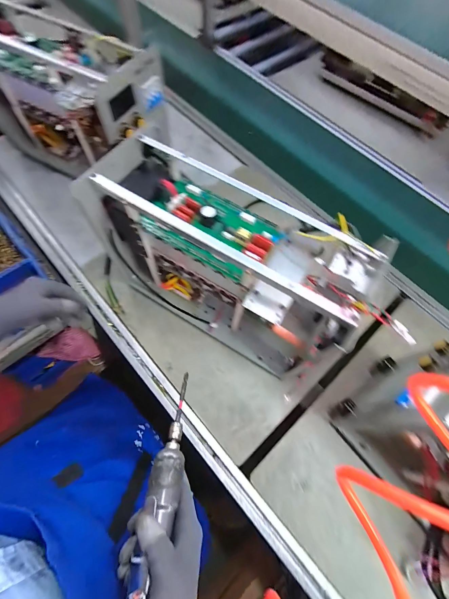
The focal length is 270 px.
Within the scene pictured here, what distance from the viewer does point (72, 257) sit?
734 millimetres

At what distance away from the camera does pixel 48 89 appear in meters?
0.599

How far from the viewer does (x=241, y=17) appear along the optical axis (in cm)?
120.1

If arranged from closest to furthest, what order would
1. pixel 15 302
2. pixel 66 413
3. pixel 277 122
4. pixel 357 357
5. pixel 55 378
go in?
pixel 15 302, pixel 66 413, pixel 357 357, pixel 55 378, pixel 277 122

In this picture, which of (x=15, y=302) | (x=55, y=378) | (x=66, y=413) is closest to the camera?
(x=15, y=302)

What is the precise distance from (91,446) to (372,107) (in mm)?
1456

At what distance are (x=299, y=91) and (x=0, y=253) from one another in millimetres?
1223

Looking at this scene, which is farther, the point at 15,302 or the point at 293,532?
the point at 293,532

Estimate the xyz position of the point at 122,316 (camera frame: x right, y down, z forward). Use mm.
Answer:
(-246, 40, 653)

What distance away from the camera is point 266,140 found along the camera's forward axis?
1124mm

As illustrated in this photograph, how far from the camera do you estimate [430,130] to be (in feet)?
3.291

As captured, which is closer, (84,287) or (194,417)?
(194,417)

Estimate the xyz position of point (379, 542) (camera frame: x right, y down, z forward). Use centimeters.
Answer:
(11.1, 17.4, 19.4)

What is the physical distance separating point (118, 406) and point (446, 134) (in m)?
1.427

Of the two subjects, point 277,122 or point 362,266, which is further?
point 277,122

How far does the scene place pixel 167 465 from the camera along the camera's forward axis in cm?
33.7

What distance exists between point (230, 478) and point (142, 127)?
0.671m

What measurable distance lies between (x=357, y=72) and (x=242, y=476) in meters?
1.341

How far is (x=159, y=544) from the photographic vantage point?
0.887 ft

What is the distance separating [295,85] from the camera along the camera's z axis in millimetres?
1106

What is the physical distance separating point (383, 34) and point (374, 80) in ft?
2.117

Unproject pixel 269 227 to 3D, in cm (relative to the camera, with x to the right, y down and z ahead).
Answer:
(7.6, -12.3, 46.4)

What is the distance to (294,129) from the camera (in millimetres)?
1048
